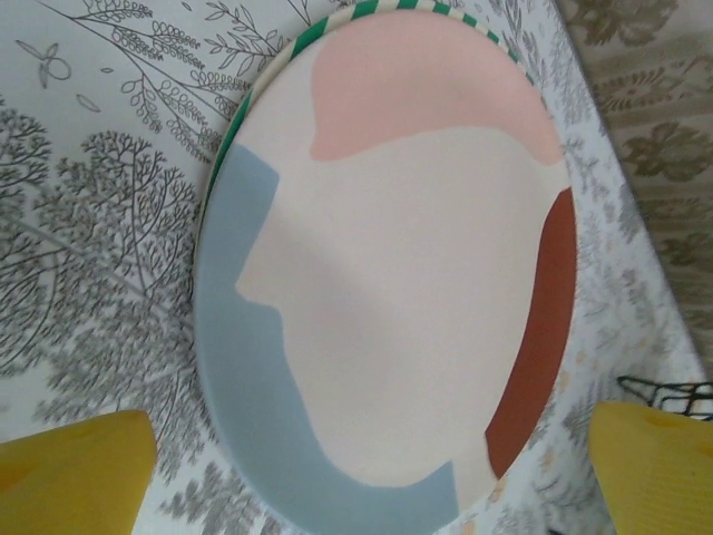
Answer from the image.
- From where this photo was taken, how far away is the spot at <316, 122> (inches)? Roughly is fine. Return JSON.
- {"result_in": 6}
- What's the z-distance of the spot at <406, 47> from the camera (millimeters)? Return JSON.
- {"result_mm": 186}
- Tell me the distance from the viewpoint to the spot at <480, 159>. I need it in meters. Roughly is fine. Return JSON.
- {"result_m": 0.22}
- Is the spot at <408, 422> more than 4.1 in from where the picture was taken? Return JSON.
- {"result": true}
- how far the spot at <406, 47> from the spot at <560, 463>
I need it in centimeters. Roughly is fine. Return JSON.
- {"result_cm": 32}
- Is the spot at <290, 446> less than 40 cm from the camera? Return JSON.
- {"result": true}
